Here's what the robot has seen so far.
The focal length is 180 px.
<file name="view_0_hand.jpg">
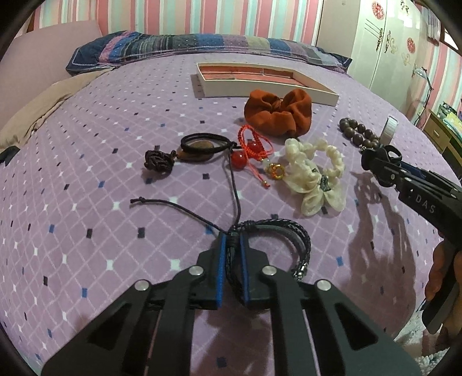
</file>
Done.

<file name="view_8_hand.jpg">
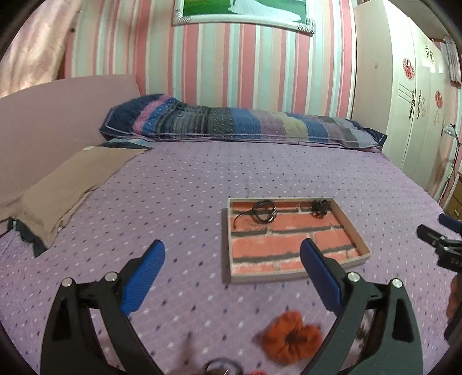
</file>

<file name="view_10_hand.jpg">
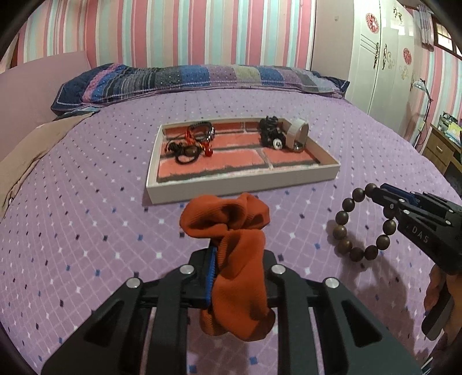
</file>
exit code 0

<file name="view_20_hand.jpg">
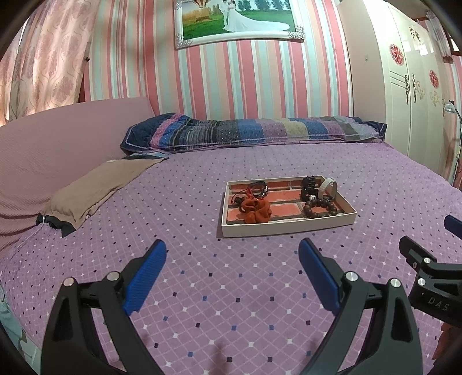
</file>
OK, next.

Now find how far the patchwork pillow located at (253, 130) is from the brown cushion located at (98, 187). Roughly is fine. approximately 102 cm
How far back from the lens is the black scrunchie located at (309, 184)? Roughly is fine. approximately 53 cm
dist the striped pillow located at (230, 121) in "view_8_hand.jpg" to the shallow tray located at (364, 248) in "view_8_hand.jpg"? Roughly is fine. approximately 100 cm
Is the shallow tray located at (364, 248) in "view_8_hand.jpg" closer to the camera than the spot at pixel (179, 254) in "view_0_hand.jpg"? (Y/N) N
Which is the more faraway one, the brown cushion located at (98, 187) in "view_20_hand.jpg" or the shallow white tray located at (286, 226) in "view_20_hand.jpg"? the brown cushion
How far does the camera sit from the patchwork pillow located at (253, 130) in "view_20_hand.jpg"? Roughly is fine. approximately 119 cm
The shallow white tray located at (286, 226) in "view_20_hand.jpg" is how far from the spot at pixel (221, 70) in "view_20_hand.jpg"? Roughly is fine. approximately 175 cm
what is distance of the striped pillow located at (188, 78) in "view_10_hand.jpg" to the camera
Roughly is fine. approximately 87 cm
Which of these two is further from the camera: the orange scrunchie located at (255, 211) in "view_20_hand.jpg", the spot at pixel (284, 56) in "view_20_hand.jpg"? the spot at pixel (284, 56) in "view_20_hand.jpg"
